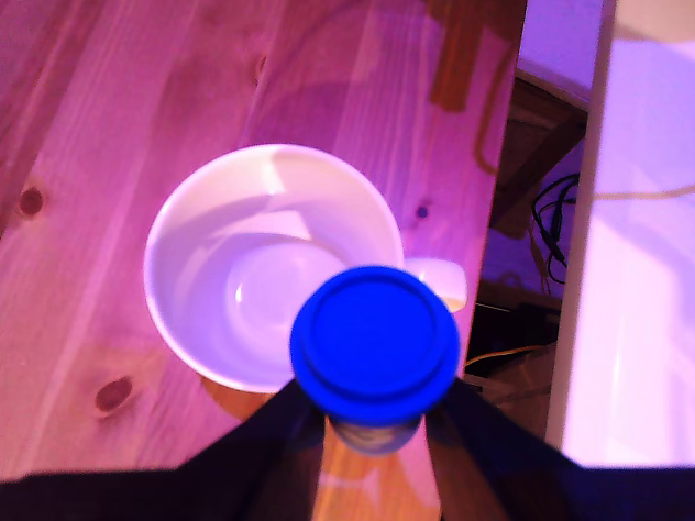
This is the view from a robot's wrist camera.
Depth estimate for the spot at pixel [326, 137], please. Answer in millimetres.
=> around 263 millimeters
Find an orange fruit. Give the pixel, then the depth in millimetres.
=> I can't answer that: there isn't an orange fruit in the photo.
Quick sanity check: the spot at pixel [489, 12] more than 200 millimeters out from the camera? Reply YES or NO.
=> YES
